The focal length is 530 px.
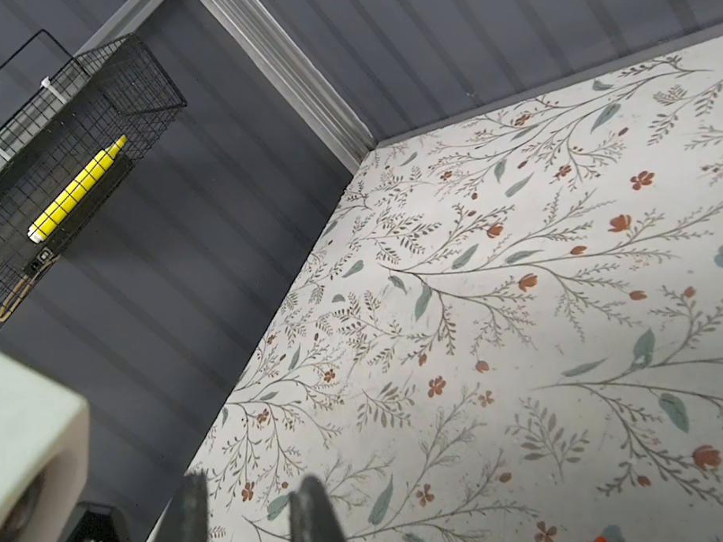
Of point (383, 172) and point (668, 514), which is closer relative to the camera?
point (668, 514)

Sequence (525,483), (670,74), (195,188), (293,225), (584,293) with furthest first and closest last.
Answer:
(293,225) → (195,188) → (670,74) → (584,293) → (525,483)

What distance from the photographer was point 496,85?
645 millimetres

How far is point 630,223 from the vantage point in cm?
42.9

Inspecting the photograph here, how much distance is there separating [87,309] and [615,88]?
1.947ft

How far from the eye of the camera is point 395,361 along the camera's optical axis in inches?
19.53

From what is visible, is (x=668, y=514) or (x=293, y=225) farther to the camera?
(x=293, y=225)

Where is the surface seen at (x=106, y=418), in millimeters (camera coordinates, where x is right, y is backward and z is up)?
(-301, -593, -162)

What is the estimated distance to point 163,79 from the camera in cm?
66.5

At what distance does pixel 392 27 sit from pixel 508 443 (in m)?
0.458

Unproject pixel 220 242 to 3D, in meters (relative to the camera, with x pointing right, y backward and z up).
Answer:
(-0.199, -0.711, 0.038)

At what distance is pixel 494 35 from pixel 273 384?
0.432 meters

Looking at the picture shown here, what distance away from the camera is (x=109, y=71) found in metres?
0.596

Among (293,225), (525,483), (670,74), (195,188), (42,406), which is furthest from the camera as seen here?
(293,225)

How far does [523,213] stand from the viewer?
50.9cm

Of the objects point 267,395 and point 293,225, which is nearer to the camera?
point 267,395

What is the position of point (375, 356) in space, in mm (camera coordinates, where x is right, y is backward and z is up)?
(7, -519, -73)

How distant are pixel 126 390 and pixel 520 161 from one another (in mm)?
499

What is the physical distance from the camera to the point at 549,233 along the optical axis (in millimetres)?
474

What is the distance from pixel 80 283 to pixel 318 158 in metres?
0.410

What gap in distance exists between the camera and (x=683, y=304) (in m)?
0.370

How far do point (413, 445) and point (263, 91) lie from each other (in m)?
0.546

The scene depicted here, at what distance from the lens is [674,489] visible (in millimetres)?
315
